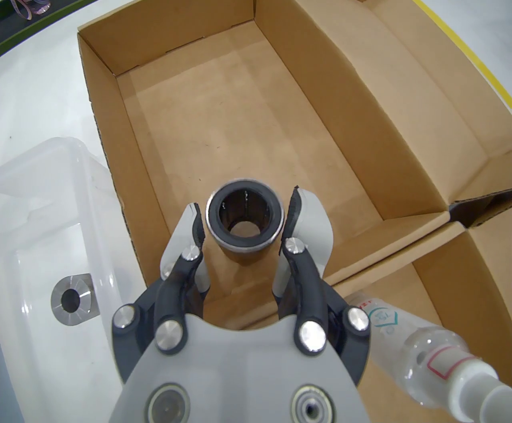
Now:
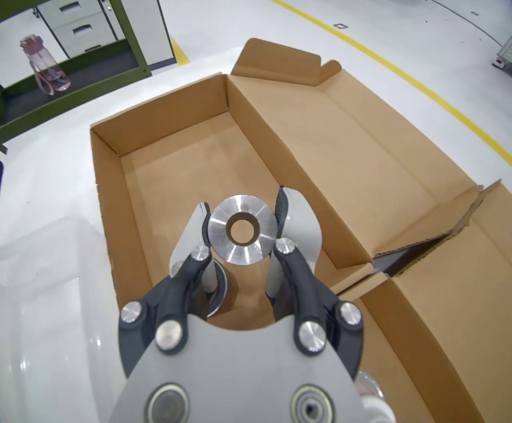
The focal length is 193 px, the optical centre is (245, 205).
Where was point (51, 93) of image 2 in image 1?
[29, 17]
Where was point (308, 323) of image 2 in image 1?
on the gripper
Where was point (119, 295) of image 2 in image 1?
[136, 240]
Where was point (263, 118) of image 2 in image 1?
[312, 21]
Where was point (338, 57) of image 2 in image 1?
out of view
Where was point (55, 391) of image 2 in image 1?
[66, 344]
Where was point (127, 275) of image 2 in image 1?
[142, 218]
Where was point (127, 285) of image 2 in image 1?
[144, 230]
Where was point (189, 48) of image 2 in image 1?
out of view
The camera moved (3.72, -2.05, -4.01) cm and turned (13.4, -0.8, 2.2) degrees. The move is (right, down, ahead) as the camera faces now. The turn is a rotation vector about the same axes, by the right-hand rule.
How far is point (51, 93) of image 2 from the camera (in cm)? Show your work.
Same point in image 1: (29, 17)
Lens distortion: too large to triangulate
Depth by eye ≈ 76.8 cm
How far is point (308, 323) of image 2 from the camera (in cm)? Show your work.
Same point in image 1: it moves with the camera, so can't triangulate
Depth by eye ≈ 5.8 cm
